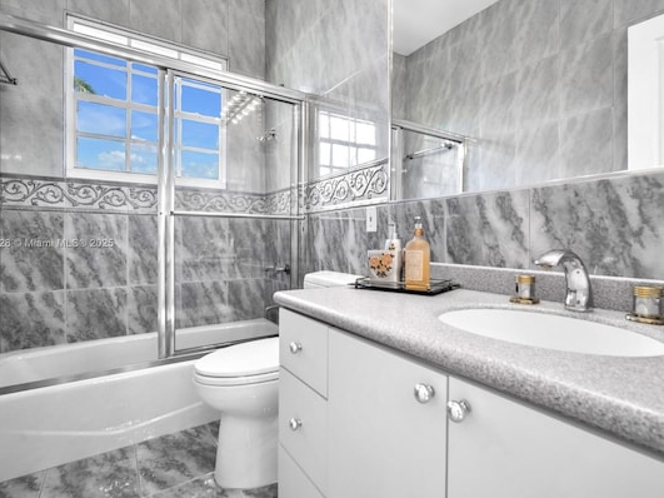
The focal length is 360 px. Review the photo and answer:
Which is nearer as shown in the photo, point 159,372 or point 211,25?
point 159,372

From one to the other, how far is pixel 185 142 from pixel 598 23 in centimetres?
194

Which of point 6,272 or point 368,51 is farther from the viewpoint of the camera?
point 6,272

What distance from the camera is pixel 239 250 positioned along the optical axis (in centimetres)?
233

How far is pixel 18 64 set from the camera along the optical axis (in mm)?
2146

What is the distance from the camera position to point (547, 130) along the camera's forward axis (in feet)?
3.21

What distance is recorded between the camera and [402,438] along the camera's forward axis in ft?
2.10

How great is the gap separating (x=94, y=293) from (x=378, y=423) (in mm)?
2328

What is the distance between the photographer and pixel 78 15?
2.43m

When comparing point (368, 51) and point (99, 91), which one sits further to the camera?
point (99, 91)

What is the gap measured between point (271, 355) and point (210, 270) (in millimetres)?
882

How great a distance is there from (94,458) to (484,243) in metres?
1.91

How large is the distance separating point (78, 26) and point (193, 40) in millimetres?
718

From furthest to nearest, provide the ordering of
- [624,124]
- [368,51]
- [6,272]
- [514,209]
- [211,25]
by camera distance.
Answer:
[211,25] → [6,272] → [368,51] → [514,209] → [624,124]

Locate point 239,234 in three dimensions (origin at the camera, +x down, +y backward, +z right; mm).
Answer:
(-93, -2302, -578)

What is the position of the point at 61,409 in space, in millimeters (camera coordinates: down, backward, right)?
(702, -1654, -1176)

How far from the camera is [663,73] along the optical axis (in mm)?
745

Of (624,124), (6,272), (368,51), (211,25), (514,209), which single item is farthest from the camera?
(211,25)

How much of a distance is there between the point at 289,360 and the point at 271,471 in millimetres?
714

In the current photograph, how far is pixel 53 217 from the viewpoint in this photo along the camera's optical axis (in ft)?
7.39

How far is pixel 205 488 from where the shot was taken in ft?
4.75

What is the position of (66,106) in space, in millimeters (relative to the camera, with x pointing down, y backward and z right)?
(-892, -2339, -1654)

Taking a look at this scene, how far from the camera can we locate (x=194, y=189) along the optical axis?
2.12 metres
